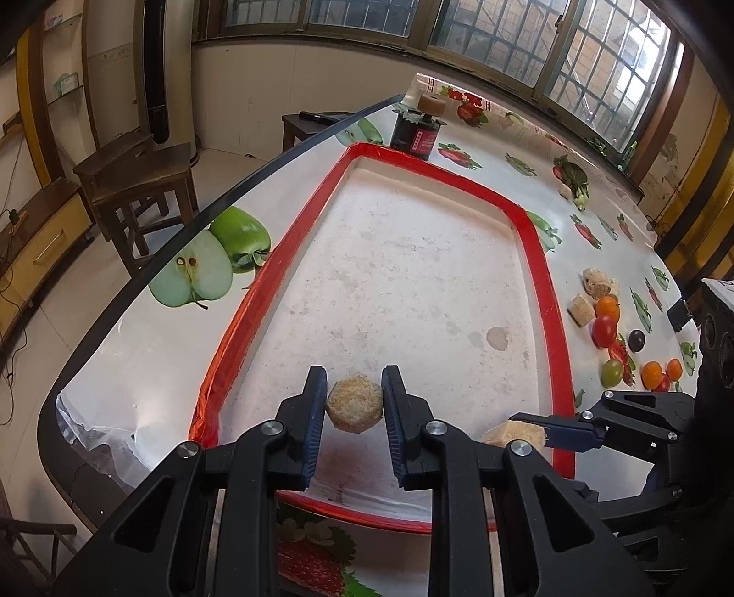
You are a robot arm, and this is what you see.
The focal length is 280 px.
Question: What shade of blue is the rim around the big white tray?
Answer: Red

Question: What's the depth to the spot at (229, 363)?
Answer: 120 millimetres

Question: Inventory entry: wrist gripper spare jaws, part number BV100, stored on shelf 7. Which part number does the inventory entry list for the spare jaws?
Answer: The part number listed for the spare jaws is BV100.

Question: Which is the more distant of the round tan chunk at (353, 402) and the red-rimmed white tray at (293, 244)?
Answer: the red-rimmed white tray

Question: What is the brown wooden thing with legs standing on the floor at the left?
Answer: A wooden chair

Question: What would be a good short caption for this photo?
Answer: Gripper holding a tan chunk over a tray

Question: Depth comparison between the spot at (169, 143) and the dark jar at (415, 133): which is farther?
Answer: the spot at (169, 143)

